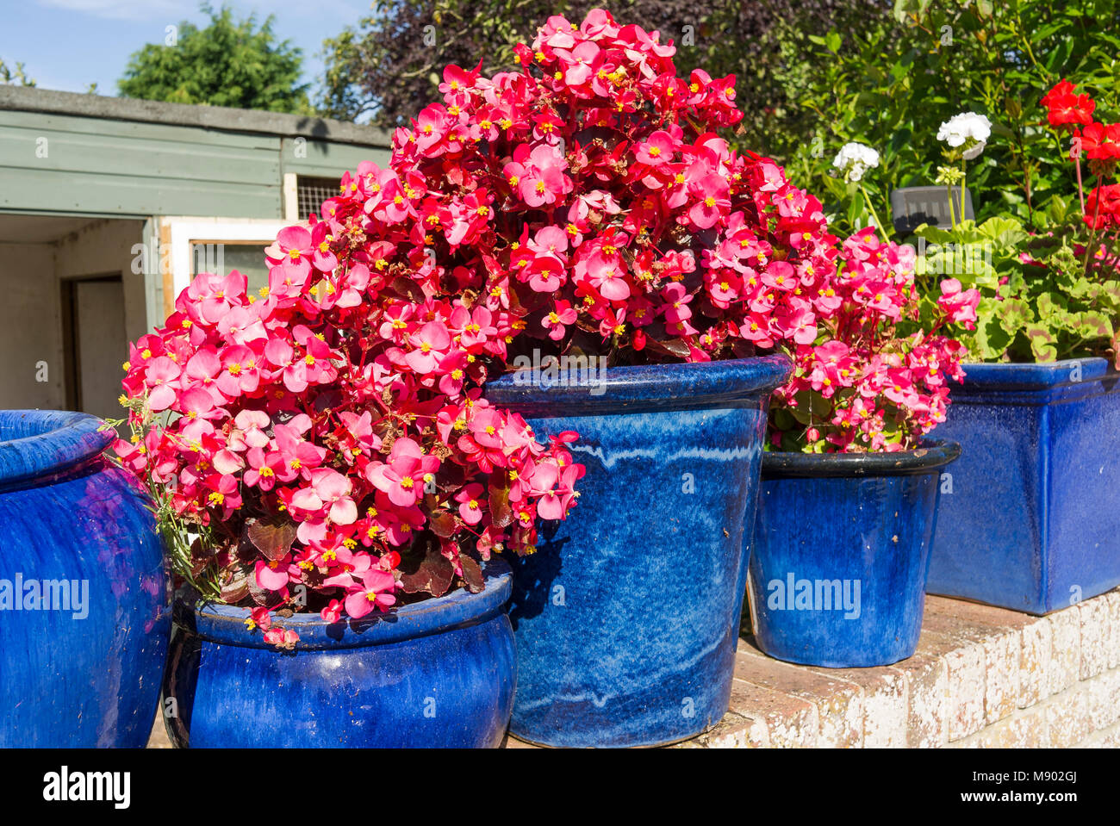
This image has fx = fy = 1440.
- nearer item, the blue pot rim at pixel column 357, row 630 vs the point at column 849, row 700: blue pot rim at pixel column 357, row 630
- 3D dist the blue pot rim at pixel column 357, row 630 to the pink begonia flower at pixel column 403, row 473 (metres): 0.15
- depth order the point at column 742, row 276 vs the point at column 258, row 673 - farther: point at column 742, row 276
- the pink begonia flower at pixel column 403, row 473 z-depth (metres): 1.34
